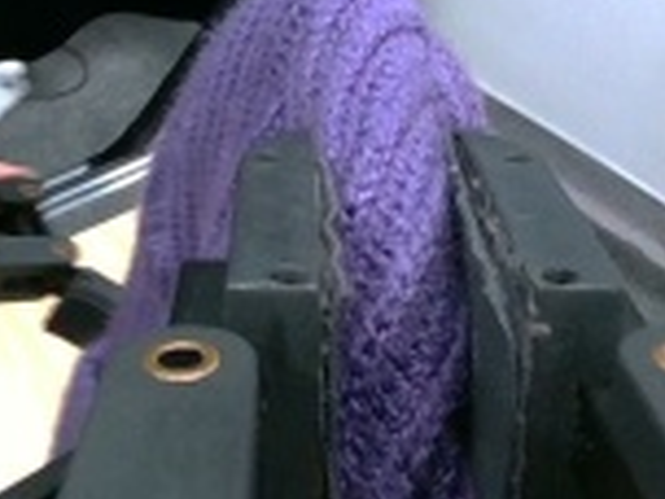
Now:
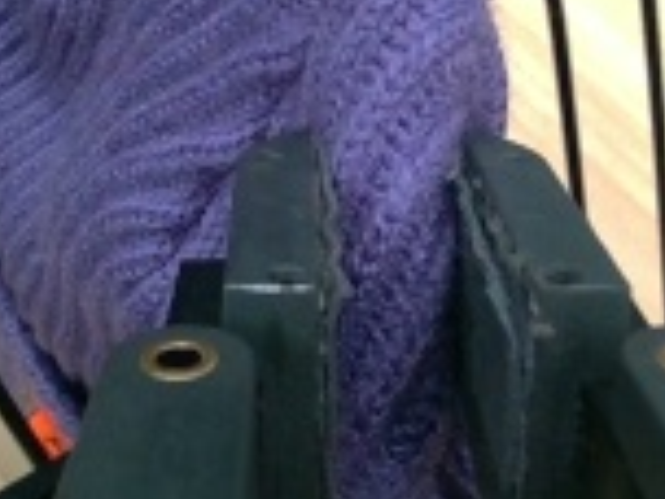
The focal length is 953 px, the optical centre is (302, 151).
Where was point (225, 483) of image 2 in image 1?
on the gripper
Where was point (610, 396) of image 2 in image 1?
on the gripper
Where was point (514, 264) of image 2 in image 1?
on the gripper
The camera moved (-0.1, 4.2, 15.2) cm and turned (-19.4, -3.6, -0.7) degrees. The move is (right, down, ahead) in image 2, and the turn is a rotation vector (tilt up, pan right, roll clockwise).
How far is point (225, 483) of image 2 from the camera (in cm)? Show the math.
Same point in image 1: it moves with the camera, so can't triangulate
Depth ≈ 5.8 cm
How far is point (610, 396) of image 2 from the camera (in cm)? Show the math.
Same point in image 1: it moves with the camera, so can't triangulate
Depth ≈ 7.3 cm
